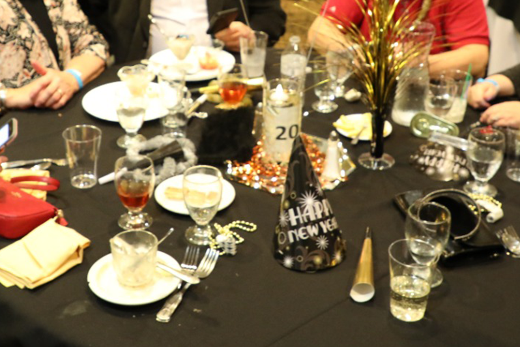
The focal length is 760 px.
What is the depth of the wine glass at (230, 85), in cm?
242.2
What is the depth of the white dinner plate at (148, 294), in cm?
162.2
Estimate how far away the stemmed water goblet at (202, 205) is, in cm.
178.9
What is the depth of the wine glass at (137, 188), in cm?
183.8
